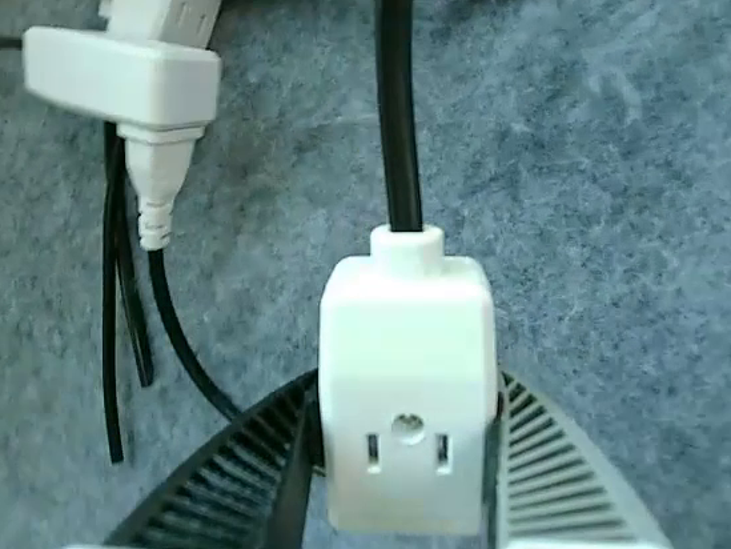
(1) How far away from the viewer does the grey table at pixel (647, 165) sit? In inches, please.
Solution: 6.1 inches from the camera.
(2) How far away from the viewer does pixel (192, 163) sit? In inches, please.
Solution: 8.2 inches from the camera.
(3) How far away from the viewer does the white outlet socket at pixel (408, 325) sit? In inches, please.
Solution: 4.2 inches from the camera.
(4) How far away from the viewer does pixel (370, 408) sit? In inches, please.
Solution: 4.3 inches from the camera.
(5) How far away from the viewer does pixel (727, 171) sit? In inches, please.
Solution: 5.8 inches from the camera.
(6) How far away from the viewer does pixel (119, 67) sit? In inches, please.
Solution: 6.4 inches from the camera.
